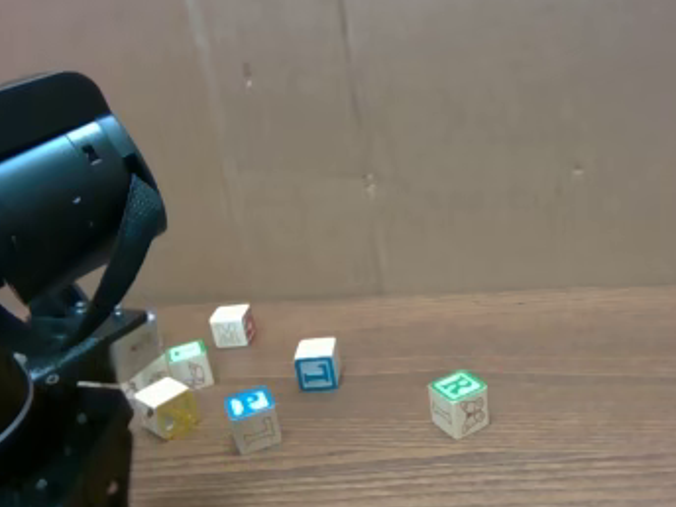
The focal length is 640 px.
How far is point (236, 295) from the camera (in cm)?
69.5
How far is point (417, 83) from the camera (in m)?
0.558
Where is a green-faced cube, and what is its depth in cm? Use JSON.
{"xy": [458, 392], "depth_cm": 41.7}
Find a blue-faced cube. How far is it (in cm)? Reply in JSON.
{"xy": [319, 368], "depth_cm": 49.0}
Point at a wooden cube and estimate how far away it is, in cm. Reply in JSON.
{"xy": [166, 403], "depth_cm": 45.5}
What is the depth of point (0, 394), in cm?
23.5
